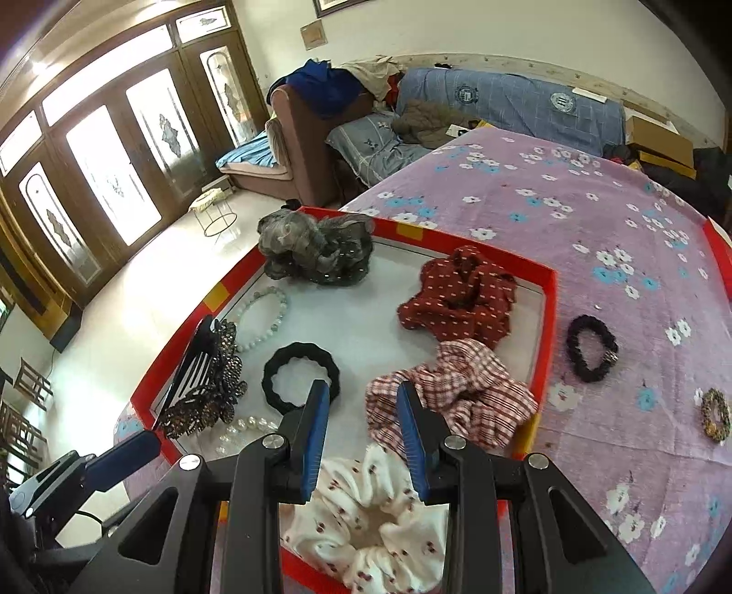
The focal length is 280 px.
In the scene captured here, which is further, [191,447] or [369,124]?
[369,124]

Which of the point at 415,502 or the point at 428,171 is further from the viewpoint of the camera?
the point at 428,171

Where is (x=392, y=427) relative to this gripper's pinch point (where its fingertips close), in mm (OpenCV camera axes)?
(16, 25, 14)

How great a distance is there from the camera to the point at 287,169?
1.669m

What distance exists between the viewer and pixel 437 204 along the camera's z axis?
0.317m

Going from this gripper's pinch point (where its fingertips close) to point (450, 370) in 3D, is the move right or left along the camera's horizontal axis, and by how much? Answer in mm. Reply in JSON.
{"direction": "right", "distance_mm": 47}

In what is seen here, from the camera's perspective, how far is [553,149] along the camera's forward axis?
1.287ft

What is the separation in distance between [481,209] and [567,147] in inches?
15.47

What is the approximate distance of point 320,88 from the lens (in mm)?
1211

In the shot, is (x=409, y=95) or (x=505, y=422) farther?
(x=409, y=95)

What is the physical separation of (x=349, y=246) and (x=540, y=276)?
16.2 centimetres

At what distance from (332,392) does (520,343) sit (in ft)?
0.454

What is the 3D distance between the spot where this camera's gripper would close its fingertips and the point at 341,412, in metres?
0.052

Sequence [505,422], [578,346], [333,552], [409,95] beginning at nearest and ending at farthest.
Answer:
1. [333,552]
2. [505,422]
3. [578,346]
4. [409,95]

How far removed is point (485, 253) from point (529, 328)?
7.2 cm

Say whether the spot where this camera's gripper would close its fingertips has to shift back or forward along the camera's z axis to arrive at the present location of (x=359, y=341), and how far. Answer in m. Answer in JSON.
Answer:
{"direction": "forward", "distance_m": 0.075}

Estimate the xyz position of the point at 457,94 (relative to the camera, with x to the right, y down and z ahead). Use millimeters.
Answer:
(570, -1314, 1210)

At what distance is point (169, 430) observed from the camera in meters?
0.149

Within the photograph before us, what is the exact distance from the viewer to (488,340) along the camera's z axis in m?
0.169

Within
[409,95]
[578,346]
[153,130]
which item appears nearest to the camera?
[578,346]

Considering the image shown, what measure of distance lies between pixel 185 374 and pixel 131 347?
2.039 metres

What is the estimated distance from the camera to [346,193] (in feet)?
5.783

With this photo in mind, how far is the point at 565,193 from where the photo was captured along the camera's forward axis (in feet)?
0.995

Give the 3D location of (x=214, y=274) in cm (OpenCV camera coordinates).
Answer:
(-102.0, -28.5, 175.0)

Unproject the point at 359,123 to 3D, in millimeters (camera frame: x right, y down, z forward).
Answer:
(-12, -1185, 1442)

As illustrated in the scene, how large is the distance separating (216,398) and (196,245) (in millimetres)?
2446

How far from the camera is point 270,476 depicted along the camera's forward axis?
0.206ft
